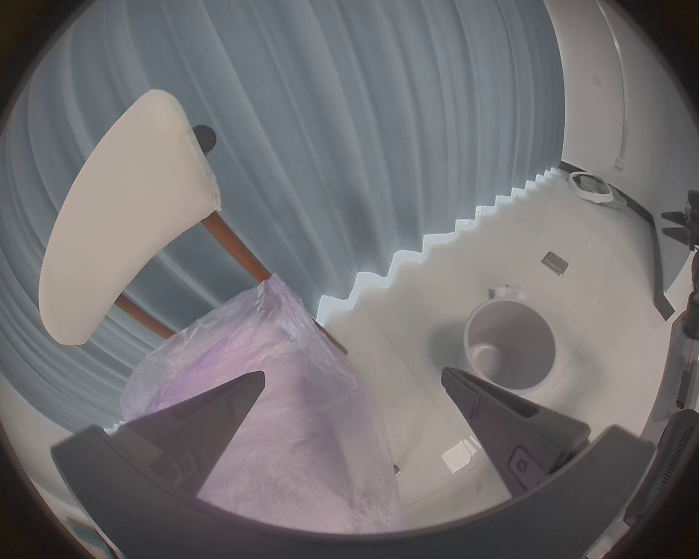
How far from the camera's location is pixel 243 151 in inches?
14.68

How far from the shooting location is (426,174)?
2.243 ft

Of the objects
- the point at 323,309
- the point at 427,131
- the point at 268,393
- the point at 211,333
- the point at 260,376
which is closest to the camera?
the point at 260,376

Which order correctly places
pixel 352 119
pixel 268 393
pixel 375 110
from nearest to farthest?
pixel 268 393, pixel 352 119, pixel 375 110

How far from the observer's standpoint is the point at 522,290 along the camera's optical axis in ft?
1.755

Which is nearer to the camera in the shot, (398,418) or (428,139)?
(398,418)

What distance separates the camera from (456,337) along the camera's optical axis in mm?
581

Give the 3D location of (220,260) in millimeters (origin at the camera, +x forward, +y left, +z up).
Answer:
(529, 412, 65)

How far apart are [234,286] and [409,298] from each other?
0.658m

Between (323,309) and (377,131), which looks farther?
(323,309)

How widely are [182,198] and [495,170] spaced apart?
1231mm

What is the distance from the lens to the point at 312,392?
197 mm

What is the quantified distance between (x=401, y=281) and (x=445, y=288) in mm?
191

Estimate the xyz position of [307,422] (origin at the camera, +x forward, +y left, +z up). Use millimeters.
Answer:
(170, 45, -152)

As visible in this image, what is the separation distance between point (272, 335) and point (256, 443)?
14.1cm

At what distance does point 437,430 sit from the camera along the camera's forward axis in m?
0.418

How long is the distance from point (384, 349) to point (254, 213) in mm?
609

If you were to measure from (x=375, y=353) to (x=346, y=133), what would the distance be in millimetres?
687

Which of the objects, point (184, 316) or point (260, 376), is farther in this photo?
point (184, 316)

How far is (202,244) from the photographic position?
46.8cm

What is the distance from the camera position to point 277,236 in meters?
0.579

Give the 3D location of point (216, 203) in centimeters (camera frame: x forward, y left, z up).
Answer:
(14.9, 12.6, 7.3)

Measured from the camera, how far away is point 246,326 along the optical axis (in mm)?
263
